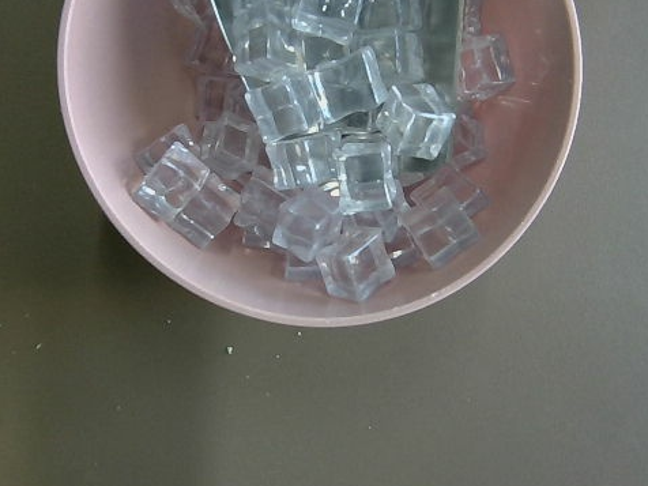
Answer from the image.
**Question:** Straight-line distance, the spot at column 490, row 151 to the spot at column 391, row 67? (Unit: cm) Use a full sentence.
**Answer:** From the spot at column 490, row 151 to the spot at column 391, row 67 it is 8 centimetres.

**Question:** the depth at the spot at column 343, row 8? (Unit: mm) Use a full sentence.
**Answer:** In camera coordinates, the spot at column 343, row 8 has a depth of 242 millimetres.

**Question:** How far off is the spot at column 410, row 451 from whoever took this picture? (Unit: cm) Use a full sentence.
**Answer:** In this image, the depth of the spot at column 410, row 451 is roughly 35 centimetres.

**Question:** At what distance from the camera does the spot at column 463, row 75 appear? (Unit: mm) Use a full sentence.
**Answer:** From where the picture was taken, the spot at column 463, row 75 is about 289 millimetres away.

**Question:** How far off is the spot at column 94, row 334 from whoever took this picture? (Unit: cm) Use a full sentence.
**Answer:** In this image, the depth of the spot at column 94, row 334 is roughly 33 centimetres.

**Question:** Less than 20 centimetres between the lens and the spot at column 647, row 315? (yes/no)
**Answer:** No.

